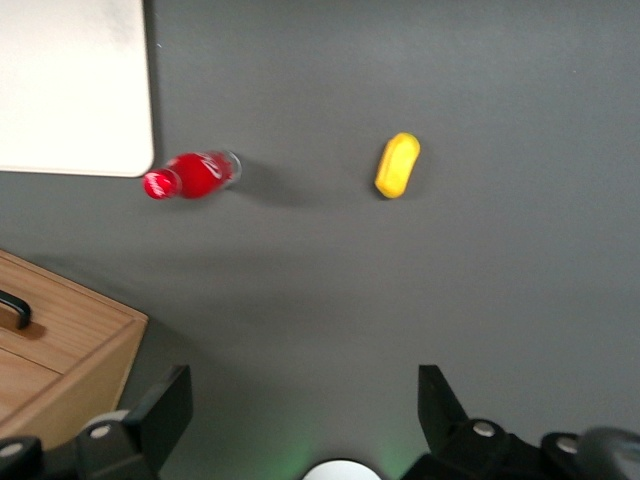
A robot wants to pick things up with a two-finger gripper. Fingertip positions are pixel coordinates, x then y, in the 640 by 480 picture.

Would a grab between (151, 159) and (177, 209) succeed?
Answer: Yes

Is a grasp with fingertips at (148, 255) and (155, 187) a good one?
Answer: No

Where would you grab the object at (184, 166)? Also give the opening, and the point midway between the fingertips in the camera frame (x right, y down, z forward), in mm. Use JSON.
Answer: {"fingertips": [[169, 155], [186, 203]], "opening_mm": 49, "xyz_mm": [-146, -60, 382]}

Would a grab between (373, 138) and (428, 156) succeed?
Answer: Yes

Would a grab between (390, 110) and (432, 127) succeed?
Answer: No

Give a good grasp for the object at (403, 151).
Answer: [[374, 157], [414, 171]]

